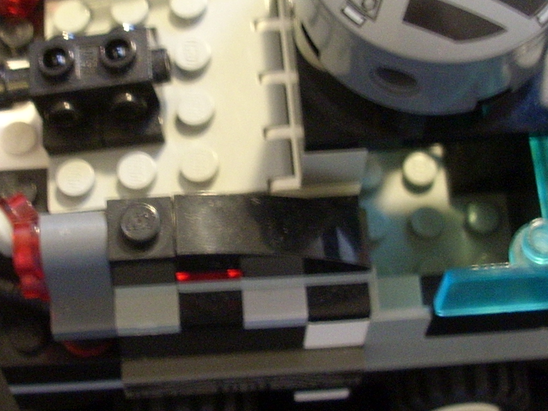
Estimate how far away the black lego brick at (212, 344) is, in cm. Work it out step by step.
Edges: (118, 345), (303, 335)
Actual size ≈ 2.4 cm
Apparent size = sqrt((303 - 118)^2 + (345 - 335)^2) = 185 px
Focal length ≈ 1490 px
Depth = focal length * actual size / apparent size = 1490 * 2.4 / 185 = 19.3 cm
